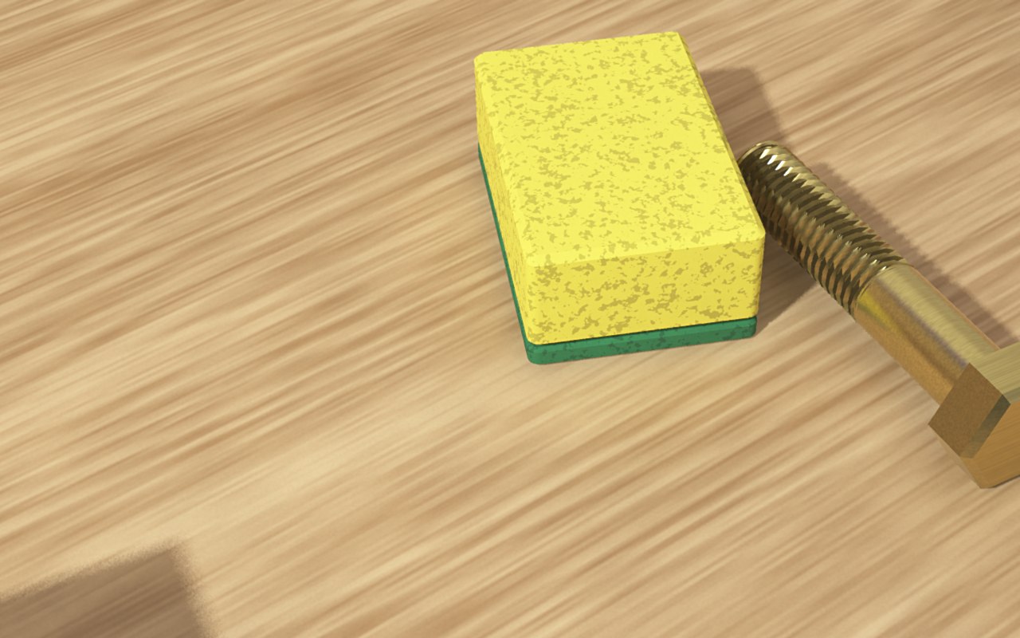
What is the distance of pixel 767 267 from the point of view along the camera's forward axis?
1.556ft

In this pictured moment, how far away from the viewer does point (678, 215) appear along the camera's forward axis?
43.5 cm

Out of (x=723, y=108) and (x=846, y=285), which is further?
(x=723, y=108)

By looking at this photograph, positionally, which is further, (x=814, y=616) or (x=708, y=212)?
(x=708, y=212)

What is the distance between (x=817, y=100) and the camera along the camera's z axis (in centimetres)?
52.9

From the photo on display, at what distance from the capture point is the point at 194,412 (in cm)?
43.9

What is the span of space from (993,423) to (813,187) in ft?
0.29

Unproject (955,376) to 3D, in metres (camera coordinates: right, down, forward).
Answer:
(0.103, 0.013, 0.411)

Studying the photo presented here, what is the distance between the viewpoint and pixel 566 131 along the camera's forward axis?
462mm

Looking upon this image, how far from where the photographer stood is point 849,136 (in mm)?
516

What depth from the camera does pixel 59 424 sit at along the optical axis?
437 millimetres

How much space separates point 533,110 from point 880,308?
10.6cm

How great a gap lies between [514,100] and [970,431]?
0.495 ft

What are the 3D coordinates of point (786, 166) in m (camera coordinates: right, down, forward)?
(0.073, -0.040, 0.467)

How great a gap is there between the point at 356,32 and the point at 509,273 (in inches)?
5.21

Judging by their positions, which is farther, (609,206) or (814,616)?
(609,206)

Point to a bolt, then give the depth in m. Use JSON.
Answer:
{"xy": [896, 313], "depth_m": 0.427}

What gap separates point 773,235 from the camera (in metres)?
0.47
